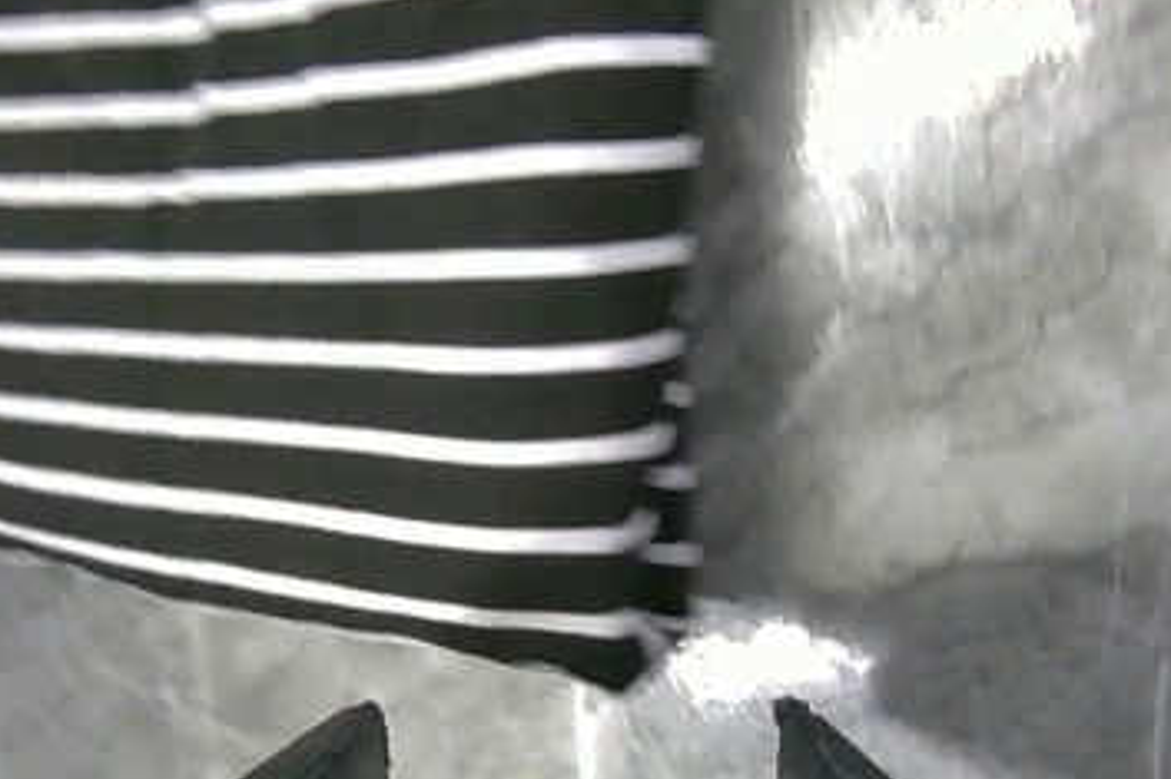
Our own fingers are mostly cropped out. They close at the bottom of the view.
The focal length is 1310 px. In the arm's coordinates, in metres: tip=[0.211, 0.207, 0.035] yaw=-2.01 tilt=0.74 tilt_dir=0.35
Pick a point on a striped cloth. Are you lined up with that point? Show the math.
Striped cloth: at (210, 160)
Going straight down, the gripper lands at: (692, 665)
Error right in the image ≈ -0.071 m
Error up in the image ≈ 0.060 m
Image right, in the arm's axes = (cos(yaw), sin(yaw)) = (cos(-2.01), sin(-2.01)) = (-0.425, -0.905)
Image up, in the arm's axes = (-sin(yaw), cos(yaw)) = (0.905, -0.425)
Move = error right × image right + error up × image up = -0.071 × (-0.425, -0.905) + 0.060 × (0.905, -0.425) = (0.084, 0.039) m
Target = tip + move = (0.211, 0.207) + (0.084, 0.039) = (0.295, 0.246) m
Length of the move = √(0.084² + 0.039²) = 0.093 m
Lined up (within 0.02 m)? 0.093 ≥ 0.02, so no
